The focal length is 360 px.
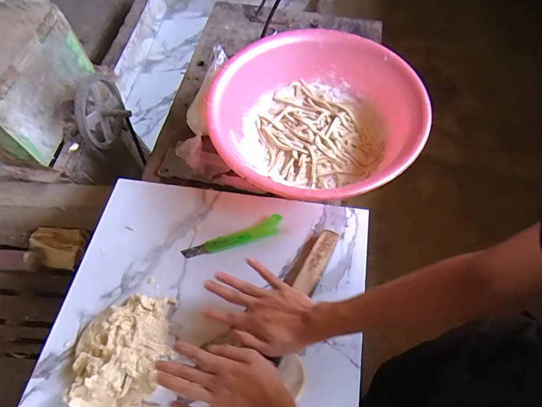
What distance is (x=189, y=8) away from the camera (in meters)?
2.314

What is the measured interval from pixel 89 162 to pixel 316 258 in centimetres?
77.8

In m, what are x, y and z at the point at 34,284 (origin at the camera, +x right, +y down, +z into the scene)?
(-0.657, 0.225, 1.068)

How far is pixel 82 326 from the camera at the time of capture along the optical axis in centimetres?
61.5

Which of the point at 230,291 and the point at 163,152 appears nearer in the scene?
the point at 230,291

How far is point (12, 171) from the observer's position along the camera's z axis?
97.4 cm

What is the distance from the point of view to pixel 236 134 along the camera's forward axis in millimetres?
742

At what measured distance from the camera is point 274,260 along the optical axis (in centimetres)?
66.0

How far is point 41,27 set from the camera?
0.901m

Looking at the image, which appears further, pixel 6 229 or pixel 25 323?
pixel 6 229

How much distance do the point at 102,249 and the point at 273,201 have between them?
0.319 m

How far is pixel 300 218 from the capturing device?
0.674 metres

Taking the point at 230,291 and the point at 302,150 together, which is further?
the point at 302,150

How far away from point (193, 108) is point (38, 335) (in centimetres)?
74.1

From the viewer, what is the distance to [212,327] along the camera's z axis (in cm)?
59.4

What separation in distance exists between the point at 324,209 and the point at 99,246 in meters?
0.416

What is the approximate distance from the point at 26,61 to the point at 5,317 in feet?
2.199

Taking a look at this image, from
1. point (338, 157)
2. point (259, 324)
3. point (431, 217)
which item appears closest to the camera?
point (259, 324)

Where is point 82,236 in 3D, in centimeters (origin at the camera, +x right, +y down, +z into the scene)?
(-54.2, 9.3, 109.0)

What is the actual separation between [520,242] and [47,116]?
41.82 inches

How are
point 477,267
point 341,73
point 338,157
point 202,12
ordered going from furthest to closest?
1. point 202,12
2. point 341,73
3. point 338,157
4. point 477,267

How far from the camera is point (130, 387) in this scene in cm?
54.1

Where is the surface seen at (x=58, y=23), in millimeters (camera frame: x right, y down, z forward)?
(-541, -462, 957)
